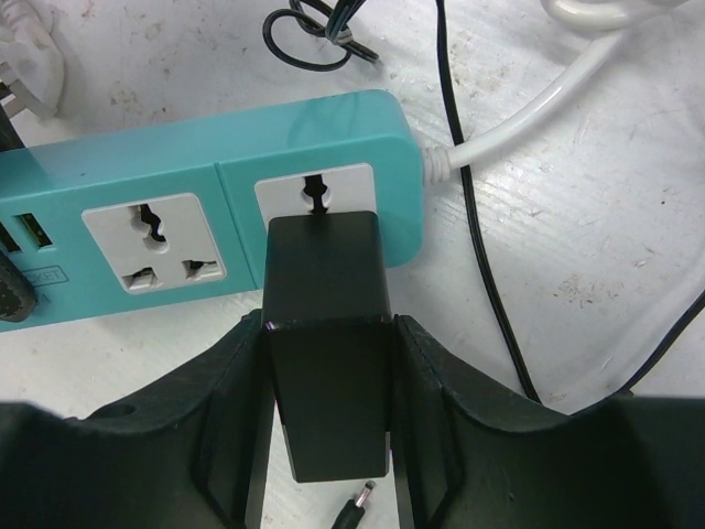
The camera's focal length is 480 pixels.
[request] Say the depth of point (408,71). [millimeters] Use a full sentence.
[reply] In this image, the depth of point (408,71) is roughly 179 mm.
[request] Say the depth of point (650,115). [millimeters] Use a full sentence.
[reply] In this image, the depth of point (650,115) is roughly 158 mm.
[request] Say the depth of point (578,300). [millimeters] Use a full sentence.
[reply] In this image, the depth of point (578,300) is roughly 166 mm.
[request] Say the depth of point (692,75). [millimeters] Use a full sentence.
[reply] In this image, the depth of point (692,75) is roughly 155 mm.
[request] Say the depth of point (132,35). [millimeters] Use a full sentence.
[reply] In this image, the depth of point (132,35) is roughly 211 mm.
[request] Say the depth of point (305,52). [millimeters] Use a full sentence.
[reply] In this image, the depth of point (305,52) is roughly 189 mm.
